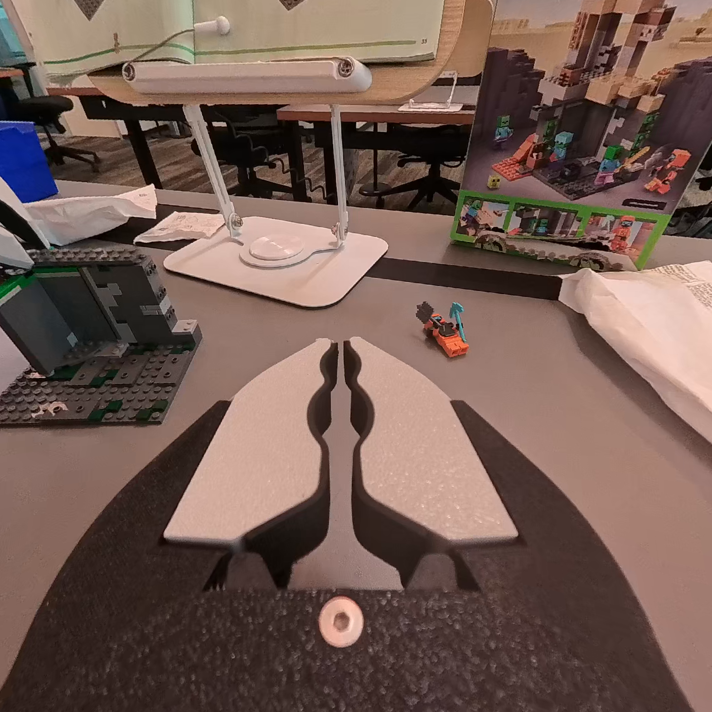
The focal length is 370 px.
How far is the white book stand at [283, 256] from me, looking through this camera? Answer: 0.40 m.
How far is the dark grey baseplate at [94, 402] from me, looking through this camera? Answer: 0.25 m.
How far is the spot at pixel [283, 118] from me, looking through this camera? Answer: 1.52 m.
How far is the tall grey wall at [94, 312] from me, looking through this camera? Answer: 0.27 m.
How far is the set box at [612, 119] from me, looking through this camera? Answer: 0.33 m.
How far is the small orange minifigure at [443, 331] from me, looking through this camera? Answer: 0.29 m.
